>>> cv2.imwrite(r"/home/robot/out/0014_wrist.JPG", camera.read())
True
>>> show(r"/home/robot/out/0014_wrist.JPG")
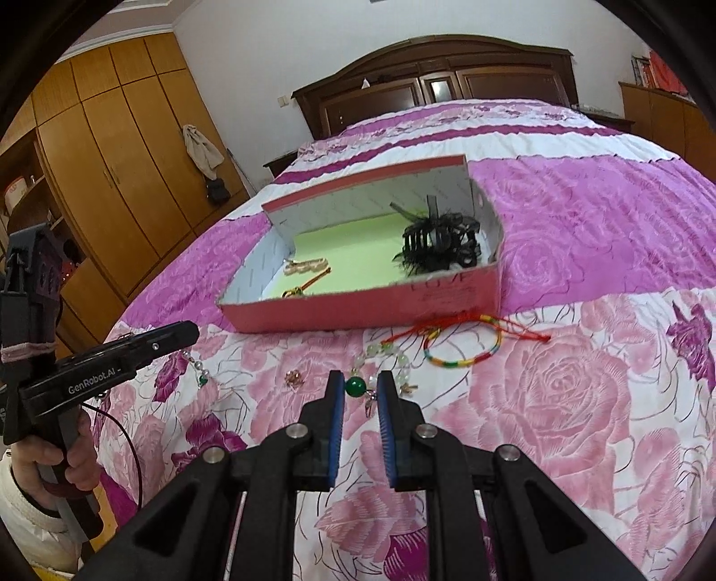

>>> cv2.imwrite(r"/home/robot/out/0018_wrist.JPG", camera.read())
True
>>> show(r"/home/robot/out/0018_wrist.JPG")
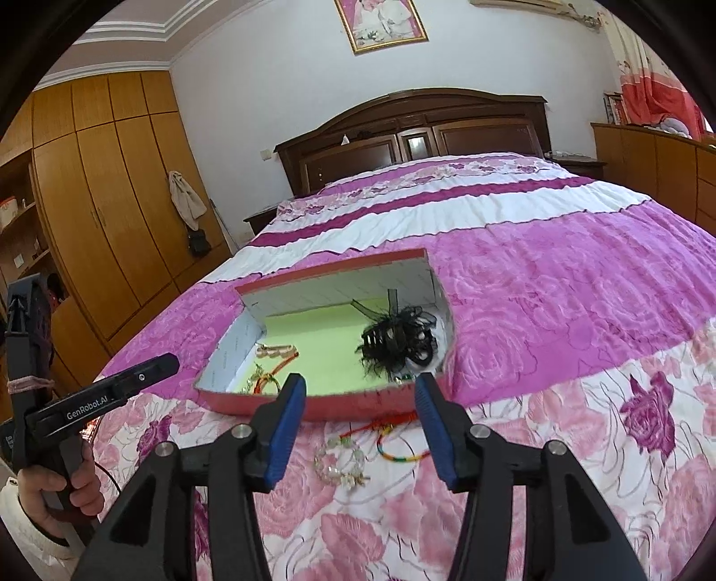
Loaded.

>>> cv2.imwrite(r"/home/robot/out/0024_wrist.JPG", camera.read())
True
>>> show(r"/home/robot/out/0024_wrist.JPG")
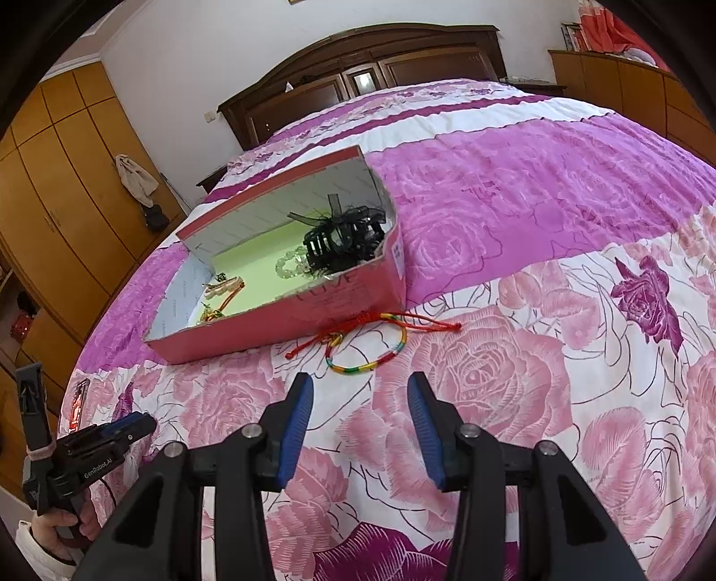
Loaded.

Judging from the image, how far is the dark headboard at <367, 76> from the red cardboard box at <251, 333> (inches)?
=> Roughly 73.3 inches.
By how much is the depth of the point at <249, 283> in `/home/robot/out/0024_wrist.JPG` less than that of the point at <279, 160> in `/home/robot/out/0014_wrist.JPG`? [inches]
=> 55.6 inches.
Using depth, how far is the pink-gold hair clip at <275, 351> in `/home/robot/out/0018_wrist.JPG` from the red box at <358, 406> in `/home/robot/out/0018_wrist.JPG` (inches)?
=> Roughly 6.8 inches.
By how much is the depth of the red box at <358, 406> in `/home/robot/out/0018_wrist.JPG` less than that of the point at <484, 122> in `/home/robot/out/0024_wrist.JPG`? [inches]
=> 9.8 inches.
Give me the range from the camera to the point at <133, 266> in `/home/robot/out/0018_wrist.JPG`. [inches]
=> Roughly 57.5 inches.
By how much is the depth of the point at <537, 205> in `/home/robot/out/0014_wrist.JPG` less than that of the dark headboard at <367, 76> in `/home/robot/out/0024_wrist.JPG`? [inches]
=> 39.9 inches.
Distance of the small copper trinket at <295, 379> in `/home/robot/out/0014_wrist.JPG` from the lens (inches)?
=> Roughly 8.7 inches.
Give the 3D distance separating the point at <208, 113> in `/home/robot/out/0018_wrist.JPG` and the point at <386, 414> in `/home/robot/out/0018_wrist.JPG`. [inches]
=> Roughly 105.8 inches.
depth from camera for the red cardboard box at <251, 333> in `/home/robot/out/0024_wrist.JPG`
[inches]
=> Roughly 8.2 inches.
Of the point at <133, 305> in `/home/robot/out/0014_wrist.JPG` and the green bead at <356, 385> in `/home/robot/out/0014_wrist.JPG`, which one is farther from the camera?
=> The point at <133, 305> in `/home/robot/out/0014_wrist.JPG`.
